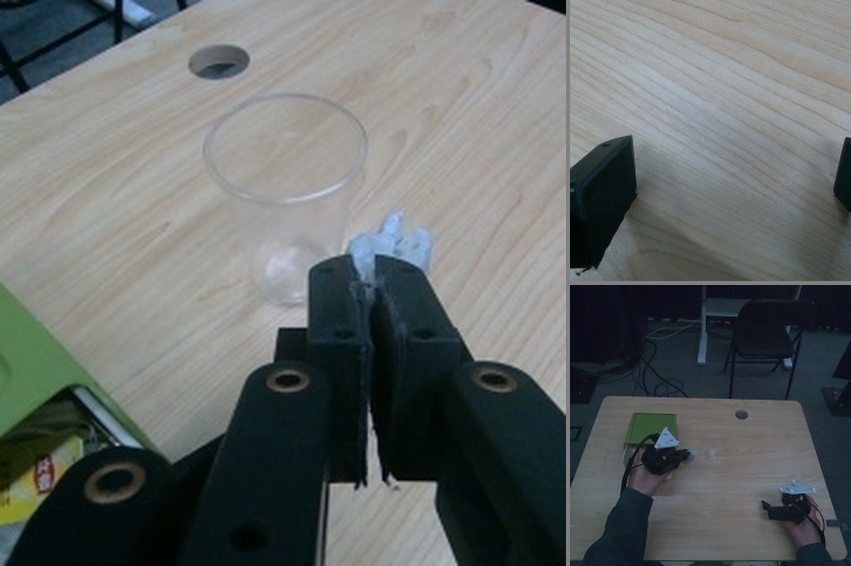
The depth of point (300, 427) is 64 mm.
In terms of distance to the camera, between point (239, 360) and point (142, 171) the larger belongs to point (142, 171).
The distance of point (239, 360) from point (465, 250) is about 147 mm.
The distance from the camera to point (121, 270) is 308 mm.
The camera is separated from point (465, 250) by 299 mm.
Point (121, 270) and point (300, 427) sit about 264 mm from each other.
